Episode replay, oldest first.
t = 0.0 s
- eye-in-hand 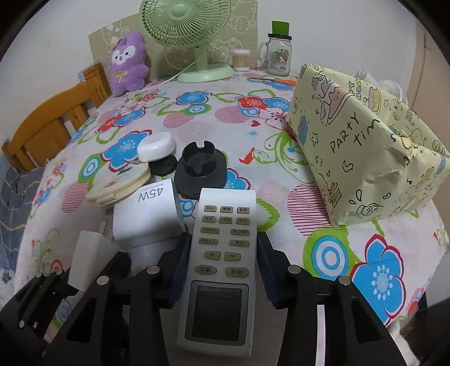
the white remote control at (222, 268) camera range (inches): 3.9
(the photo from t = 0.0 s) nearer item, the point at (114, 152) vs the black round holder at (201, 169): black round holder at (201, 169)
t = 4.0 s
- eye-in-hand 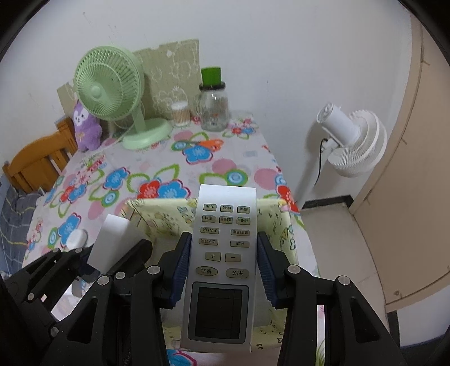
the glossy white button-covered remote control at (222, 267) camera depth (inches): 4.0
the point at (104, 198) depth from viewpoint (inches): 13.1
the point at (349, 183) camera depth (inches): 38.8
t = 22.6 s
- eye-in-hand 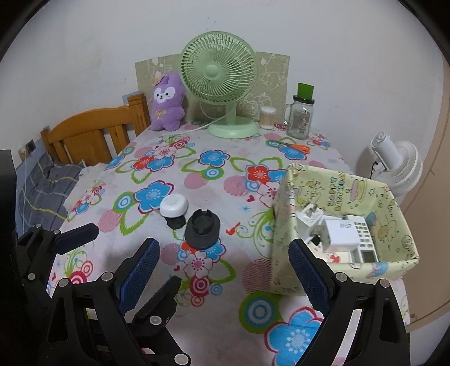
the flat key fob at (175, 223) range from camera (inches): 10.9
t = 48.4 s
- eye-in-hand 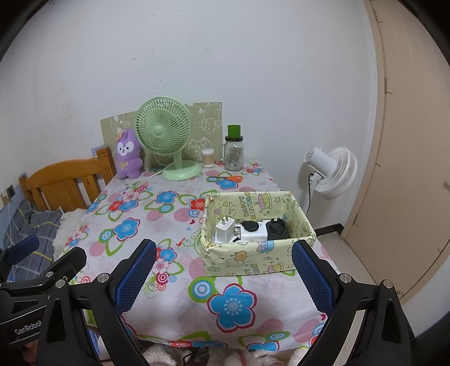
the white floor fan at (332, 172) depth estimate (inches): 28.1
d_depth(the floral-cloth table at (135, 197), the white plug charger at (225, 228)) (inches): 8.2
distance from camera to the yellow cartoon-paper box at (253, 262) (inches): 10.8
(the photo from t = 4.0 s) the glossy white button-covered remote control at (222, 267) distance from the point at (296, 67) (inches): 25.7
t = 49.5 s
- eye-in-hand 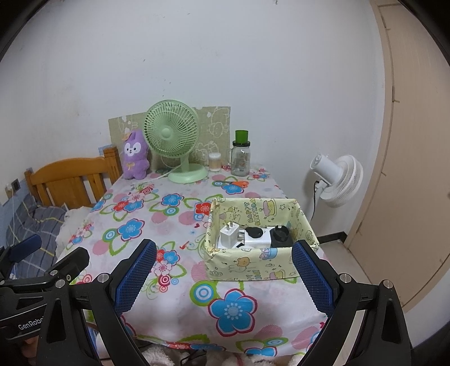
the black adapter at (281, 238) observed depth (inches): 13.6
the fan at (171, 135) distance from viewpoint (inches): 21.1
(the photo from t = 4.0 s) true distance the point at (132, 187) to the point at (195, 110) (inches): 14.4
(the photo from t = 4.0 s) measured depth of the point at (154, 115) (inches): 21.8
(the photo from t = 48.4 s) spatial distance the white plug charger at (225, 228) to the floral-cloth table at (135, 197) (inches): 15.2
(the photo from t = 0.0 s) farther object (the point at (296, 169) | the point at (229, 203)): point at (296, 169)
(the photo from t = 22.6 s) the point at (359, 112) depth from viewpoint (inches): 20.3
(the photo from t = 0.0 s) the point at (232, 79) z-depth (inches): 15.3
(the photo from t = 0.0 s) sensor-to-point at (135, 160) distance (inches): 7.9
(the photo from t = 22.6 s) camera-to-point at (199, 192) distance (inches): 13.2
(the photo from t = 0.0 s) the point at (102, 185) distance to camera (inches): 5.6
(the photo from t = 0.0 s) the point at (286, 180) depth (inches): 6.5
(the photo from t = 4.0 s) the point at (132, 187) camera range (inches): 13.7
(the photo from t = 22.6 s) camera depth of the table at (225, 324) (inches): 6.4
